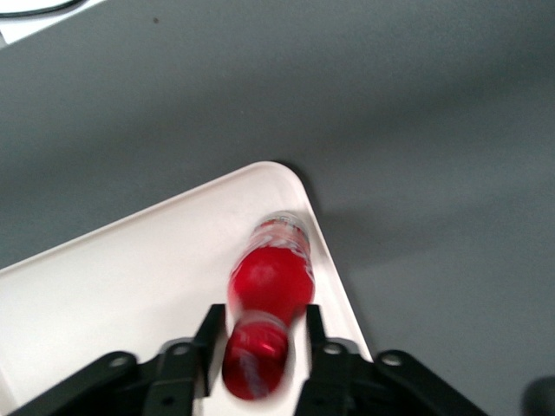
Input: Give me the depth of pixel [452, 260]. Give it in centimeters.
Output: 29 centimeters, roughly.
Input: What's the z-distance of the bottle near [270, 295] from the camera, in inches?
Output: Approximately 6 inches.
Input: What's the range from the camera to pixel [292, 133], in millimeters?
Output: The camera is 291 millimeters from pixel [292, 133].
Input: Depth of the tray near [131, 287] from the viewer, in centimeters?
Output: About 32 centimeters from the camera.
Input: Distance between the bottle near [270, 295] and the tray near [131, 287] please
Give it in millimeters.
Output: It comes to 212 millimeters.
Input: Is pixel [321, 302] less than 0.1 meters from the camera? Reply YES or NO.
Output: NO
